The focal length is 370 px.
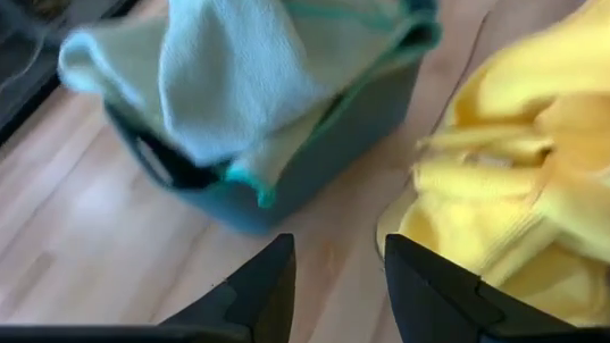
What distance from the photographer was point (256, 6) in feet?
0.62

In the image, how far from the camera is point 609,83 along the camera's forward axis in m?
0.18

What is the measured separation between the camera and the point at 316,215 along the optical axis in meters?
0.35

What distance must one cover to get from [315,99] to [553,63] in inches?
5.22

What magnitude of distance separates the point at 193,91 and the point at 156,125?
11.8 cm

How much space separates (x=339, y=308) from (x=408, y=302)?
0.23 meters

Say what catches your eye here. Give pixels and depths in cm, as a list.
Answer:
- teal basket (327, 148): 29.8 cm
- yellow towels (542, 182): 18.6 cm

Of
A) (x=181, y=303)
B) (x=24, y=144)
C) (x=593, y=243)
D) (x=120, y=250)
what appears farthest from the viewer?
(x=24, y=144)

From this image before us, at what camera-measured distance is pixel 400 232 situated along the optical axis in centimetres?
24.7

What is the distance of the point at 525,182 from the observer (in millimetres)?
192

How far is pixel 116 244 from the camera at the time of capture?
1.236ft

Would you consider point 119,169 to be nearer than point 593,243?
No

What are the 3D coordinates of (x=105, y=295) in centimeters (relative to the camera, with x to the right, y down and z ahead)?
(-19.3, 12.0, 35.0)

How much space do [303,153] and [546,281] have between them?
18.4 cm

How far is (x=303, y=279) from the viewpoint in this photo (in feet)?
1.05

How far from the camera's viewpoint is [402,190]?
343 mm

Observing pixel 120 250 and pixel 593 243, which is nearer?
pixel 593 243

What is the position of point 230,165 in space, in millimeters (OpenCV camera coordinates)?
(-48, -4, 236)
